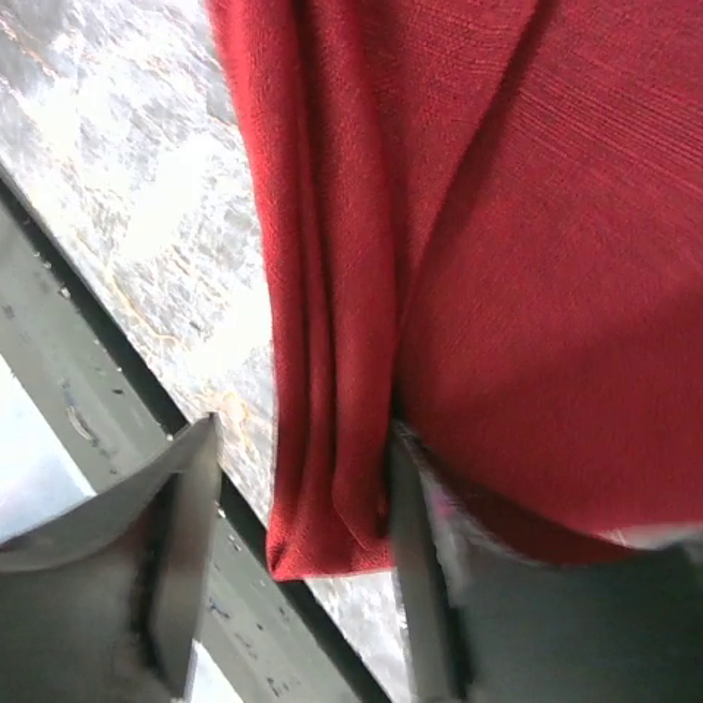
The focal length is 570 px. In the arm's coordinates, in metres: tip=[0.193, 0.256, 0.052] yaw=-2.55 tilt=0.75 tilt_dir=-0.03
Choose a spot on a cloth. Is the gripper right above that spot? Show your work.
Cloth: at (519, 194)
Spot straight below the gripper: (298, 432)
Offset right in the image ≈ 0.037 m
Offset up in the image ≈ 0.061 m
Image right, in the arm's axes = (cos(yaw), sin(yaw)) = (cos(-2.55), sin(-2.55)) = (-0.830, -0.558)
Image up, in the arm's axes = (-sin(yaw), cos(yaw)) = (0.558, -0.830)
Move = offset right · image right + offset up · image up = 0.037 · (-0.830, -0.558) + 0.061 · (0.558, -0.830) = (0.003, -0.071) m
Target = tip + move = (0.193, 0.256) + (0.003, -0.071) = (0.196, 0.185) m
Distance to move = √(0.003² + (-0.071)²) = 0.071 m
Lined up (within 0.02 m)? 0.071 ≥ 0.02, so no
